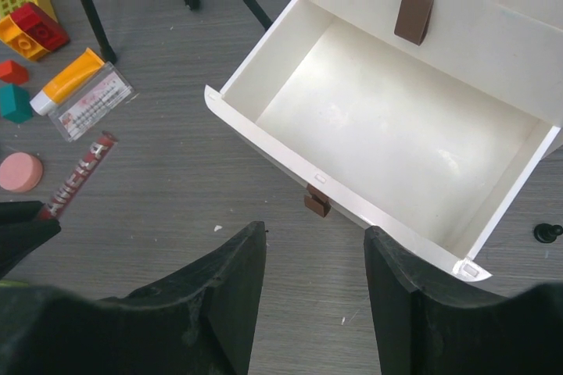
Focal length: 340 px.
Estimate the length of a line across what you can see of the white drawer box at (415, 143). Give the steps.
Actual size ≈ 23.5 cm
Endpoints: (258, 44), (510, 203)
Apparent size = √((510 - 258)² + (203 - 44)²) = 298 px
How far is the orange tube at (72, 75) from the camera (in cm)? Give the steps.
Actual size ≈ 11.8 cm
Endpoints: (35, 110), (96, 55)
Apparent size = √((96 - 35)² + (110 - 55)²) = 82 px
Depth = focal length × actual size / apparent size = 340 × 11.8 / 82 = 48.9 cm
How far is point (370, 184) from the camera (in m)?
0.313
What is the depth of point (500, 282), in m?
0.352
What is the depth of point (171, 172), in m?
0.444
